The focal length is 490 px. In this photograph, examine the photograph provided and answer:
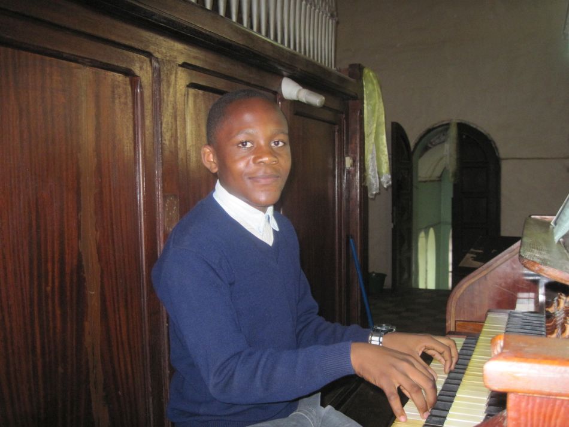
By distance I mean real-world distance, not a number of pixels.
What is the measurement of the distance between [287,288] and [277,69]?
5.60 ft

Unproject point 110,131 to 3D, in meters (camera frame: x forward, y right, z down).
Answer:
(1.84, -0.66, -0.31)

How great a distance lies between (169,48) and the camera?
2064mm

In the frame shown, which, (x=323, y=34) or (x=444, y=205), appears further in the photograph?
(x=444, y=205)

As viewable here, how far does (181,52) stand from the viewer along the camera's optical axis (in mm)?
2131

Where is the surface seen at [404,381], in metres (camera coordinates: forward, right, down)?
(0.96, 0.24, 0.33)

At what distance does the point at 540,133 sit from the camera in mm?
6449

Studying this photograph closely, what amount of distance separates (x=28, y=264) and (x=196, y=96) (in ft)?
3.64

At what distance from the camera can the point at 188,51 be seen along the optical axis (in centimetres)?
218

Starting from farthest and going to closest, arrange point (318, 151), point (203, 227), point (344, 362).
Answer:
1. point (318, 151)
2. point (203, 227)
3. point (344, 362)

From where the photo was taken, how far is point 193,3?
2.04 metres

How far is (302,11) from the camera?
3215mm

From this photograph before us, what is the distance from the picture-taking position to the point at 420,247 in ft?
33.1

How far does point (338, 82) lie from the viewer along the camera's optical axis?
350 centimetres

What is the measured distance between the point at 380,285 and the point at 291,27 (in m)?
4.64

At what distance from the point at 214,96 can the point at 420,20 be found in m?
5.56

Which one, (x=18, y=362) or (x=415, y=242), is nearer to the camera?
(x=18, y=362)

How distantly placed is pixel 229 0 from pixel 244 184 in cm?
154

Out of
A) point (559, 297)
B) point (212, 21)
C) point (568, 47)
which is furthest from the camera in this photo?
point (568, 47)

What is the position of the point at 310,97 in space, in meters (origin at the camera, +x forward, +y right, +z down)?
(2.94, 0.16, -0.70)

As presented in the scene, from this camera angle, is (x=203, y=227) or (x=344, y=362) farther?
(x=203, y=227)

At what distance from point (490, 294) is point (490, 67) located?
5599 millimetres

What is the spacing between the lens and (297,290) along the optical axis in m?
1.62
